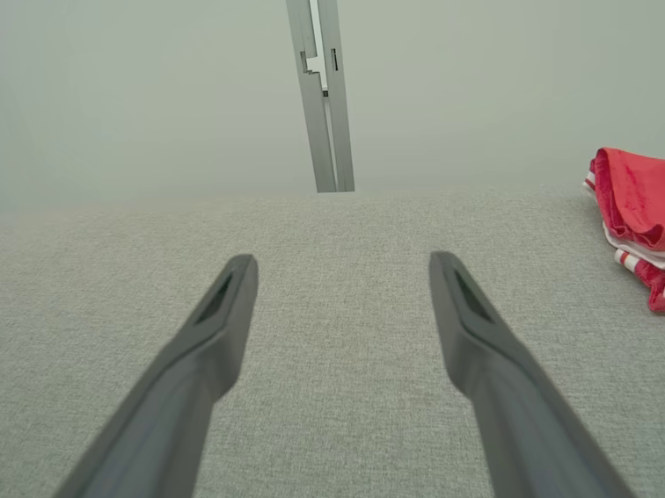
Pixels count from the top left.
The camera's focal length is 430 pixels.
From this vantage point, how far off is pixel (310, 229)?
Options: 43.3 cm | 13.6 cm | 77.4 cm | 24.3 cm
43.3 cm
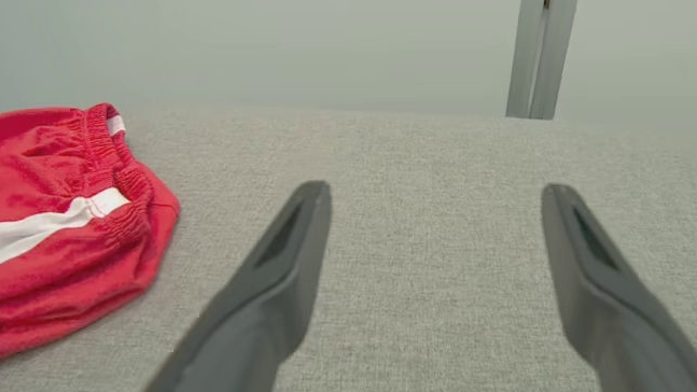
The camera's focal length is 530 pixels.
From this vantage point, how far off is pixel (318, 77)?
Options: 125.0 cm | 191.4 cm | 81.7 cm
81.7 cm
